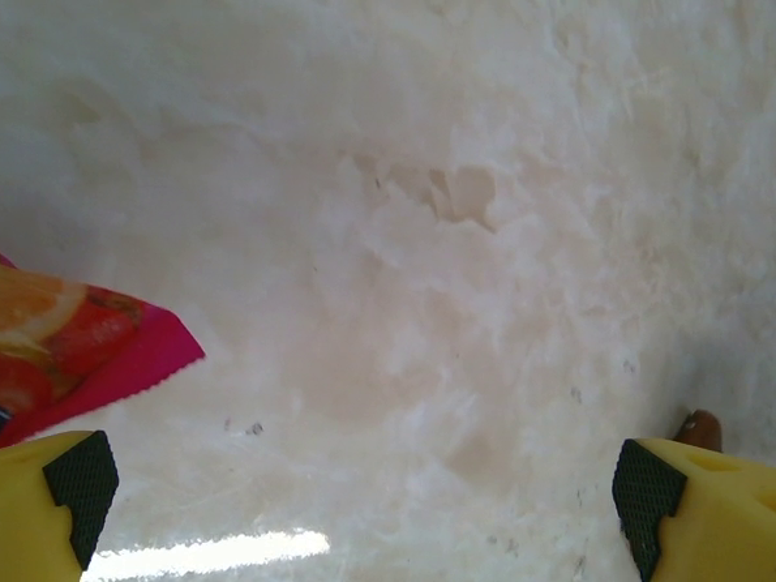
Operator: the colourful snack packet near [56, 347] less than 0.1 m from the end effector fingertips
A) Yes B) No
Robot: A
